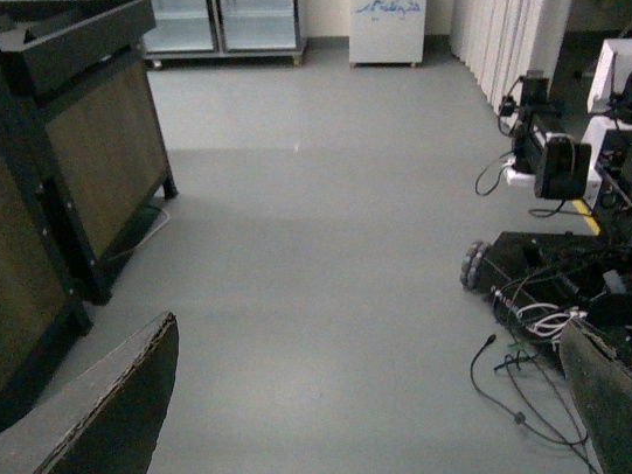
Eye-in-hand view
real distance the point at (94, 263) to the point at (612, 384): 140.6cm.
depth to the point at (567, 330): 9.8cm.
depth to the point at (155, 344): 8.8cm.
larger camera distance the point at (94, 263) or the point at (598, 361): The point at (94, 263).
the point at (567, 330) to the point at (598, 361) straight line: 1.3cm.
